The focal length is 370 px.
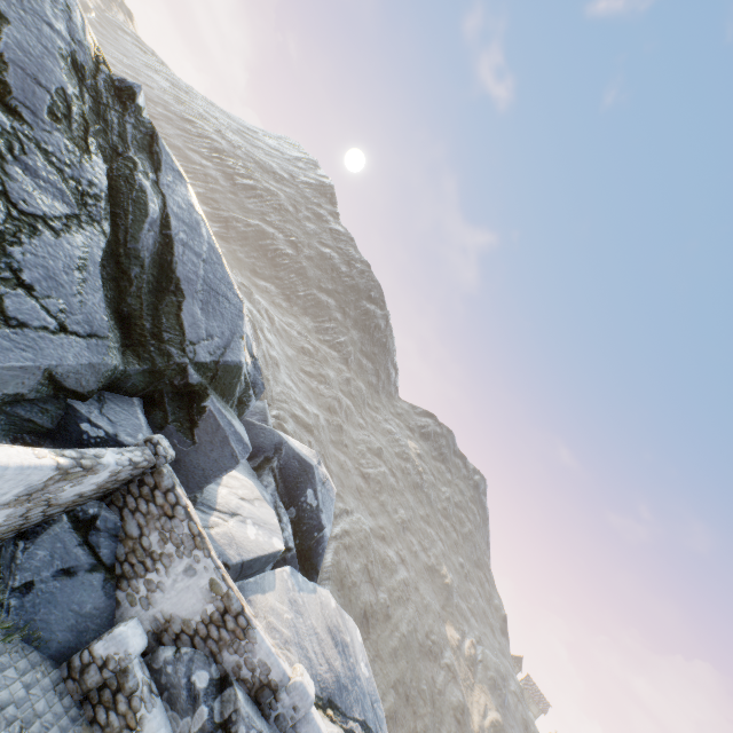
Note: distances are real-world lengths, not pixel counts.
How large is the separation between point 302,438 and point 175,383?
30.4 metres

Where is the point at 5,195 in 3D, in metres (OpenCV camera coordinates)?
(-6.97, -3.30, 7.07)

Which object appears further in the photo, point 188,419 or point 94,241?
point 188,419

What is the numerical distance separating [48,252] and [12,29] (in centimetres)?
540

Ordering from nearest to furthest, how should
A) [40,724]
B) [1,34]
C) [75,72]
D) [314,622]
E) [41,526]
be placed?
1. [40,724]
2. [41,526]
3. [1,34]
4. [75,72]
5. [314,622]

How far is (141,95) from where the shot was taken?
1128cm

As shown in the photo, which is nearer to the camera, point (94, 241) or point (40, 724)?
point (40, 724)

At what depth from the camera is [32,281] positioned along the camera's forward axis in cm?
703

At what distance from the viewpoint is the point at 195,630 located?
8.12 metres

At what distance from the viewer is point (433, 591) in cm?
5569

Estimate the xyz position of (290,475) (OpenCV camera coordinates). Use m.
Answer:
(-3.73, 5.36, 17.97)

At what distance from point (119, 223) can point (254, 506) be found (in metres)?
10.2

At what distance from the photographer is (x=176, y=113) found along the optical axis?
251 ft

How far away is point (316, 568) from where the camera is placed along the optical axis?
16.9 meters

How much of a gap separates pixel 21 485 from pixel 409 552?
187 ft

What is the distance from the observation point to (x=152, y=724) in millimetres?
7035

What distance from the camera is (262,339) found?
45812 mm

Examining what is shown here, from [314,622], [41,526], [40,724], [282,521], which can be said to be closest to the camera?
[40,724]

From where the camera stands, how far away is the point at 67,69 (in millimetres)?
9164

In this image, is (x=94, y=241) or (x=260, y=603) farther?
(x=260, y=603)

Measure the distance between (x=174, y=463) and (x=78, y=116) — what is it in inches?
370

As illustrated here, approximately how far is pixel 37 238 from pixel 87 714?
926 centimetres

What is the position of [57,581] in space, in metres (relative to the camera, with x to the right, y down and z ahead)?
(-6.09, 4.23, 7.23)
